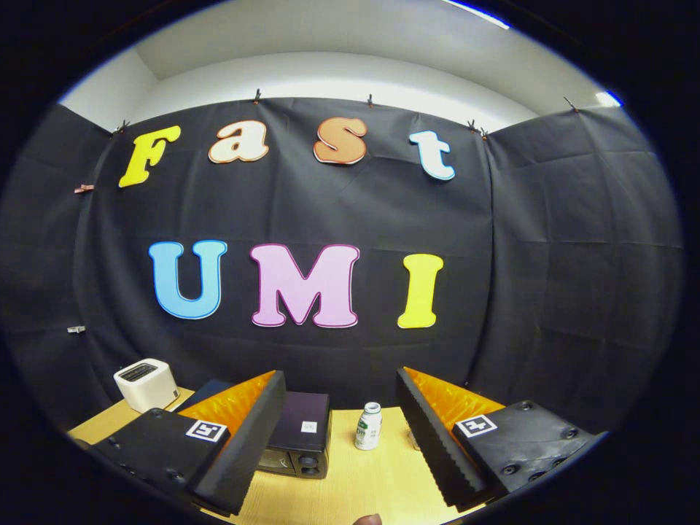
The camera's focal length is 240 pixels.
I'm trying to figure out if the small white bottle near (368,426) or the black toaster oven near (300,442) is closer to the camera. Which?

The black toaster oven.

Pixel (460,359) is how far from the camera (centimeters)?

90.8 centimetres.

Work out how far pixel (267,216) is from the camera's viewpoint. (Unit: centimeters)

79.5 centimetres.

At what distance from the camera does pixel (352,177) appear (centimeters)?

84.9 centimetres.

